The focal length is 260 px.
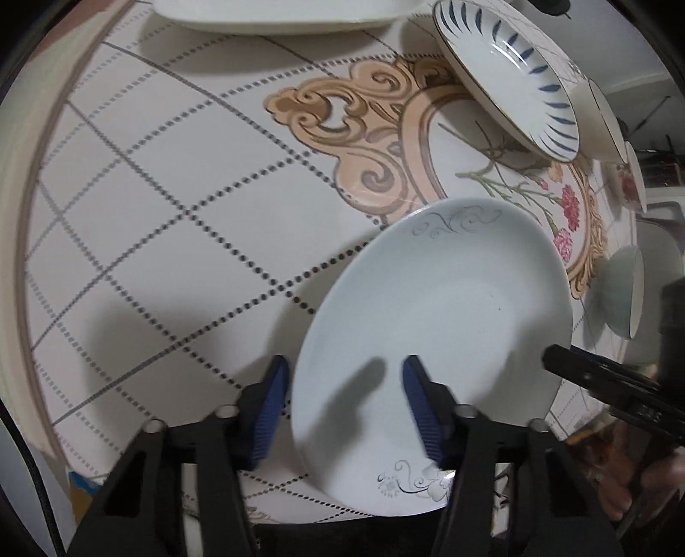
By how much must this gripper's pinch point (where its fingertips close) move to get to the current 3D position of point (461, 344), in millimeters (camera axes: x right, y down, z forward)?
(67, -6, 5)

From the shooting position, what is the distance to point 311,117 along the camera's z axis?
105 mm

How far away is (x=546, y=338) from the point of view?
0.139 meters

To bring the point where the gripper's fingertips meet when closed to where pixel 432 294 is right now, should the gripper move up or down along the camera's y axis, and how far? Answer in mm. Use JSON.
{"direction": "up", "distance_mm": 34}

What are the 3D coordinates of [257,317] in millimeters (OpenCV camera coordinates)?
(-36, 11, 109)

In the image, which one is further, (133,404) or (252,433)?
(133,404)

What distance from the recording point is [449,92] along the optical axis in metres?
0.121

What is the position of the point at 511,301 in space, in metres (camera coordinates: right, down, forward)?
(0.105, 0.005, 0.140)

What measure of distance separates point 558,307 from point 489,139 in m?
0.118

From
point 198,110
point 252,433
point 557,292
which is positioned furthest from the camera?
point 557,292

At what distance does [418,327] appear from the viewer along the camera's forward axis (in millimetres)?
126

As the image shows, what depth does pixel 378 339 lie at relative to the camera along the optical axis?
11.9 centimetres

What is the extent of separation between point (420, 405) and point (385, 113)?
0.136m

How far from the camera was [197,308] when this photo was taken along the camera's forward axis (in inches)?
4.02

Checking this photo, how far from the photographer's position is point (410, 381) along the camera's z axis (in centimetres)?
10.2

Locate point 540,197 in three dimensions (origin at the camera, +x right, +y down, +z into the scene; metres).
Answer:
(0.147, -0.070, 0.146)

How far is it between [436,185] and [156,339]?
0.515 ft

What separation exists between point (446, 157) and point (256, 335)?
0.133 m

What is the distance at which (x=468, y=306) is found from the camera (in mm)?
133

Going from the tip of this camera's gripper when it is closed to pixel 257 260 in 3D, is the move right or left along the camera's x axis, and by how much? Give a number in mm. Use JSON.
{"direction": "left", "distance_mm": 35}

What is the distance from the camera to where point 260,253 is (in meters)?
0.107

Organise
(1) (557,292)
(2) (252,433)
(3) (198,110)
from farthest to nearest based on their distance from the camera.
(1) (557,292)
(3) (198,110)
(2) (252,433)

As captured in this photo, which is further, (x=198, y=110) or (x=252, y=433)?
(x=198, y=110)

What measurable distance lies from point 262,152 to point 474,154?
0.390 feet

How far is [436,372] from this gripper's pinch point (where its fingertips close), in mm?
53

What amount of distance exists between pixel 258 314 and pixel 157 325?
50 millimetres
